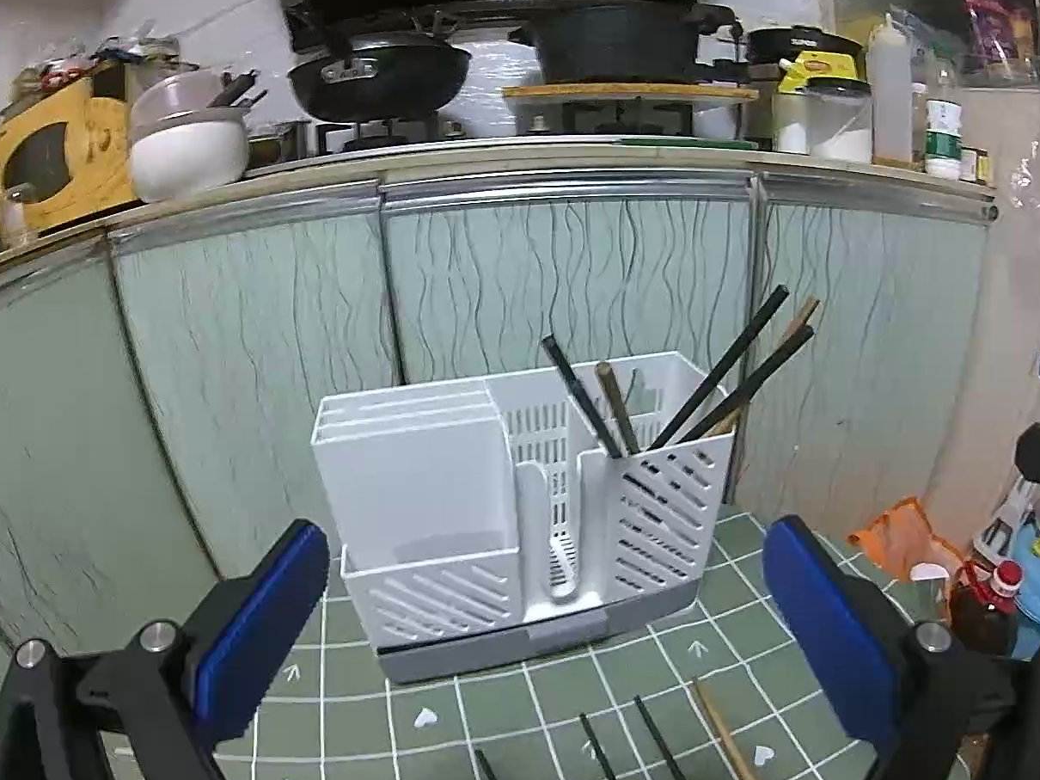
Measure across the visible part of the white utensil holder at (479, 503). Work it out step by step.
Physical size ≈ 16.4 cm
Edge pixels: (513, 373), (546, 619)
Size in the image = √((546 − 513)² + (619 − 373)²) = 248 px
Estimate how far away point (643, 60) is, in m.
0.700
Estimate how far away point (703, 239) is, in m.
0.601
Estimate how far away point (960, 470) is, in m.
0.691
